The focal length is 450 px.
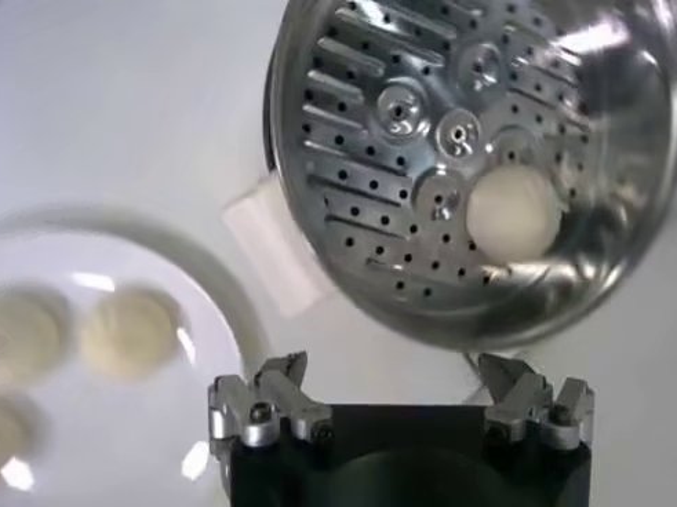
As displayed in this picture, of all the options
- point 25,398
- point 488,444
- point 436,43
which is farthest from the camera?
point 25,398

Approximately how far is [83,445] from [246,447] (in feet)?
1.259

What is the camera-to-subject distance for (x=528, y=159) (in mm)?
369

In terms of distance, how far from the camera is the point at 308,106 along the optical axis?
0.329 meters

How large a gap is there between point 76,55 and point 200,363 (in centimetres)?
30.6

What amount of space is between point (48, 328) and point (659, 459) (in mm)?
617

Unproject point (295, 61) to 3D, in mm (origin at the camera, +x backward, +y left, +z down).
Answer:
(-317, 29, -134)

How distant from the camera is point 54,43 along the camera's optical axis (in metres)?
0.420

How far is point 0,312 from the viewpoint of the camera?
1.359 ft

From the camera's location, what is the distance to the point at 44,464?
1.410 ft

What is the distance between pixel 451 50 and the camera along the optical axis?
1.139 ft

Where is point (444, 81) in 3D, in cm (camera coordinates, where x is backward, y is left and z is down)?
(-34.9, -8.4, -13.5)

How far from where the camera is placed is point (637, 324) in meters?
0.457

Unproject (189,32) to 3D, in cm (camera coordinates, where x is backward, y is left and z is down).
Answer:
(-44.6, 14.3, -21.3)

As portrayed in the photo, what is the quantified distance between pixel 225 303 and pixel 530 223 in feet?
0.989

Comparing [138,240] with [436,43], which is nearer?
[436,43]

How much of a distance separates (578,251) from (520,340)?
9.7cm

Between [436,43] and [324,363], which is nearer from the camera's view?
[436,43]

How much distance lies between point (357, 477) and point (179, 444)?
0.389m

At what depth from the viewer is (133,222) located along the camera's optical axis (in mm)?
443

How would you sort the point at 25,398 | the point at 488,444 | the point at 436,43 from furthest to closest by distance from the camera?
the point at 25,398
the point at 436,43
the point at 488,444

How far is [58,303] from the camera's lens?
425 millimetres

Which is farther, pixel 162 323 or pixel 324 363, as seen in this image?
pixel 324 363
